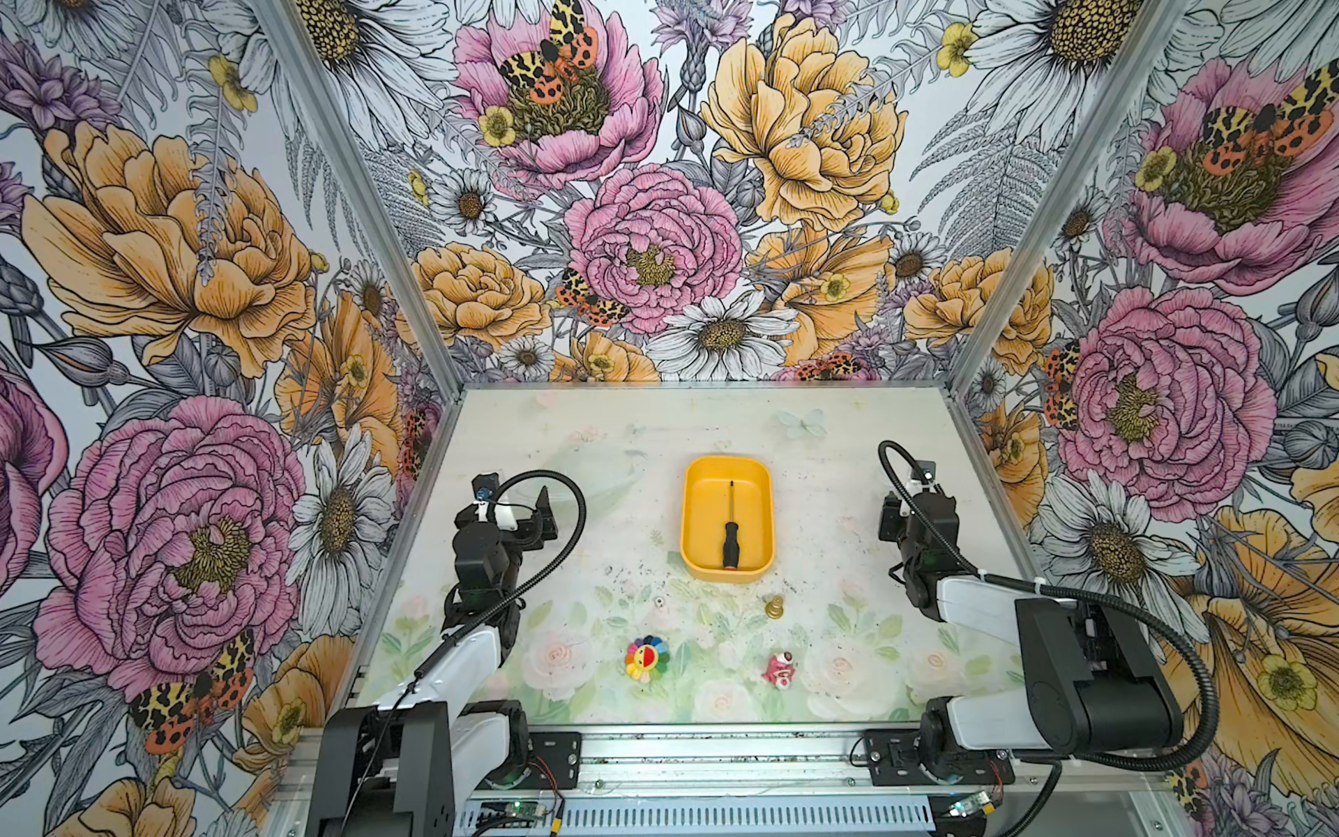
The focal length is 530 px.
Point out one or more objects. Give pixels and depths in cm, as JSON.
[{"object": "pink strawberry bear toy", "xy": [780, 670], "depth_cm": 79.4}, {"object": "rainbow flower toy", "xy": [647, 658], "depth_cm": 82.9}]
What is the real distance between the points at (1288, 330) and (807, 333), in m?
0.71
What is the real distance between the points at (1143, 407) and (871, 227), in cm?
52.0
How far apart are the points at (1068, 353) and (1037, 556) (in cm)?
38.7
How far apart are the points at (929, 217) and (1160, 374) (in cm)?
44.4
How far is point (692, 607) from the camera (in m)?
0.90
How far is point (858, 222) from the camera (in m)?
0.98
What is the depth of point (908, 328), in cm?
116.8
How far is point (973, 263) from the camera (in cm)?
104.0
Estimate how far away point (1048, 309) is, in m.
0.98
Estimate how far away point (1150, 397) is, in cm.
76.6
